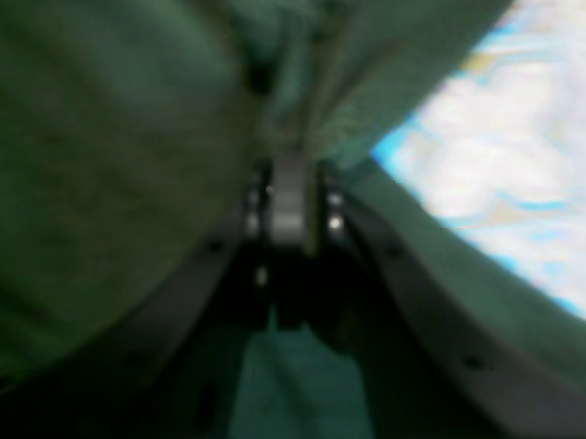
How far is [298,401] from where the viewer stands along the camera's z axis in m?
0.17

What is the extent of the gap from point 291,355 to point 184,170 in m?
0.09

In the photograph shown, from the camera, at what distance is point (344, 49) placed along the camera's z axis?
0.523ft

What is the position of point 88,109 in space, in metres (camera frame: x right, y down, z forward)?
(-0.081, -0.044, 0.162)

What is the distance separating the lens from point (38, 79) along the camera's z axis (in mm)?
161

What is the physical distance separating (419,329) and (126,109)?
0.14 meters

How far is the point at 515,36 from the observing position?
18.8 centimetres

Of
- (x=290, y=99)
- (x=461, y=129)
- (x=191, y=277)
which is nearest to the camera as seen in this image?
(x=191, y=277)

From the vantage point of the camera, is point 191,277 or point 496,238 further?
point 496,238

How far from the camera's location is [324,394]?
0.17 meters

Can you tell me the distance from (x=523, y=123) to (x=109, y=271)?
0.20 metres

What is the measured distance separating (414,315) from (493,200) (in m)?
0.15

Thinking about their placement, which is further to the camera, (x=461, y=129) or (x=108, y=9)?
(x=461, y=129)

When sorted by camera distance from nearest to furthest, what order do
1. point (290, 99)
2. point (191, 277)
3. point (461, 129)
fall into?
point (191, 277)
point (290, 99)
point (461, 129)

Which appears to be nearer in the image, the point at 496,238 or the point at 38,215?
the point at 38,215

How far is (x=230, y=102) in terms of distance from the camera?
0.17 metres

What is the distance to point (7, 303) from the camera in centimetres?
16.1

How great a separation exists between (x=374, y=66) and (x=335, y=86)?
1.8cm

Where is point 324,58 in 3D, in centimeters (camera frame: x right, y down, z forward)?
(1.3, -6.5, 16.2)

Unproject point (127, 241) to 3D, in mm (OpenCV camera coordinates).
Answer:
(-66, 9, 163)

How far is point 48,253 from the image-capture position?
0.16 m

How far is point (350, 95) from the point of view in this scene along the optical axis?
0.521 feet

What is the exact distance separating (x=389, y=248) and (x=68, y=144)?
0.461 feet
